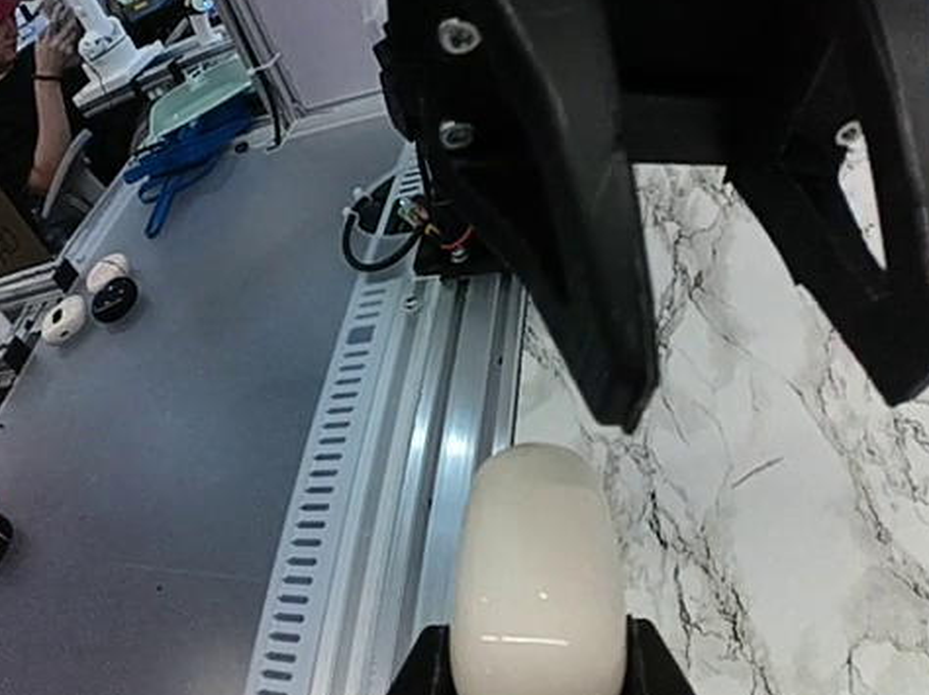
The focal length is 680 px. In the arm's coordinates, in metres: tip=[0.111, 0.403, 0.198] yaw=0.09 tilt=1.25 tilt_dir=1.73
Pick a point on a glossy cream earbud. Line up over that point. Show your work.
Glossy cream earbud: at (537, 635)
Where the gripper would land: (540, 655)
Offset right in the image ≈ 0.005 m
Offset up in the image ≈ -0.005 m (measured in the arm's xy plane; from this camera angle, the point appears above the landing spot)
Image right, in the arm's axes = (cos(yaw), sin(yaw)) = (cos(0.09), sin(0.09)) = (0.996, 0.090)
Image up, in the arm's axes = (-sin(yaw), cos(yaw)) = (-0.090, 0.996)
Move = offset right * image right + offset up * image up = 0.005 * (0.996, 0.090) + (-0.005) * (-0.090, 0.996) = (0.005, -0.005) m
New position = tip + move = (0.111, 0.403) + (0.005, -0.005) = (0.116, 0.398) m
Distance to move = sqrt(0.005^2 + (-0.005)^2) = 0.007 m
Lined up already (within 0.02 m)? 0.007 < 0.02, so yes
